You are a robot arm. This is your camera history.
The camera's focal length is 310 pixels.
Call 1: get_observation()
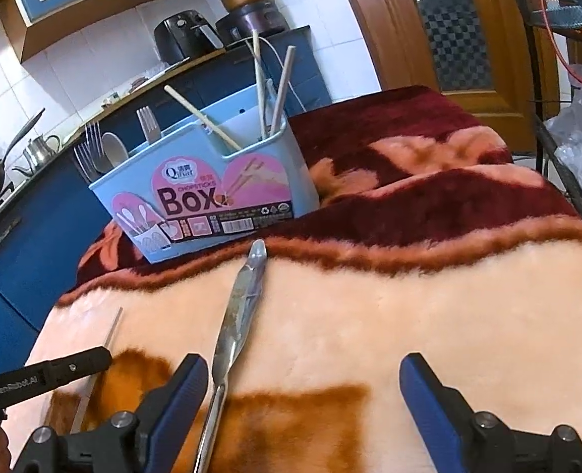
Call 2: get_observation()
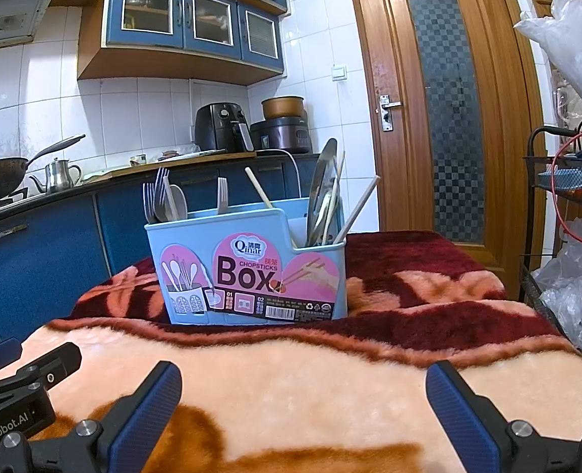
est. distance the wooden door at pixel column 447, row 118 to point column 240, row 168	95.5cm.
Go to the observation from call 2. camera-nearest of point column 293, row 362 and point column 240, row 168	Point column 293, row 362.
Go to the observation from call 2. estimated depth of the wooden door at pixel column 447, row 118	122.5cm.
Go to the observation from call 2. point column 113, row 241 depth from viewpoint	75.6cm.
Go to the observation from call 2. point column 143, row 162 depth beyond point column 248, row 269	97.9cm.
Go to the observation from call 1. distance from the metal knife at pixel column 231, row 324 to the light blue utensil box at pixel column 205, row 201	11.2cm.
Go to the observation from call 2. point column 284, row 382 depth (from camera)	19.1cm.
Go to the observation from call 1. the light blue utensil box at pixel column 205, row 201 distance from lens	24.5cm.
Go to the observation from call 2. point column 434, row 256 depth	40.3cm.
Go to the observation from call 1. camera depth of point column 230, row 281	21.5cm.
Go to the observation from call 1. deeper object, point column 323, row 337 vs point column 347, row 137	Point column 347, row 137.
